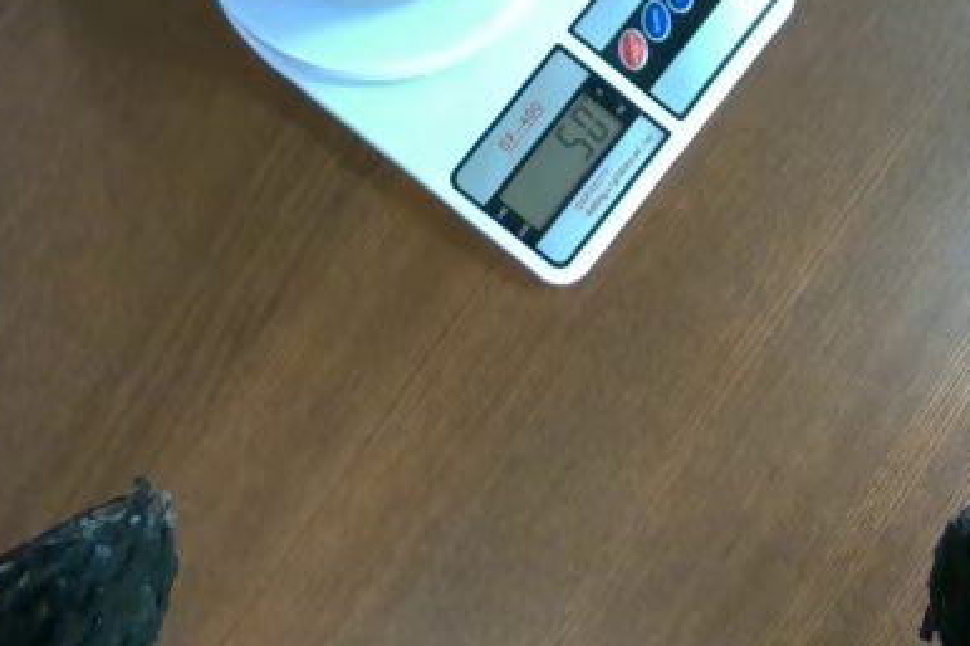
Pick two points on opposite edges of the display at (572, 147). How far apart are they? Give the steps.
Real span ≈ 5.3 cm
Edges: (518, 215), (605, 107)
Span in the image = √((605 − 518)² + (215 − 107)²) = 139 px
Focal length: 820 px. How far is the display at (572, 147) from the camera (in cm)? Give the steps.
Distance = focal length × real span / span in the image = 820 × 5.3 / 139 = 31.3 cm
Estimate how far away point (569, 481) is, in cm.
31.6
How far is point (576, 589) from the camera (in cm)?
31.2
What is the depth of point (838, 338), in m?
0.32
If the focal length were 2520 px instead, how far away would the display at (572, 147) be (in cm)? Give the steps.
Distance = focal length × real span / span in the image = 2520 × 5.3 / 139 = 96.1 cm
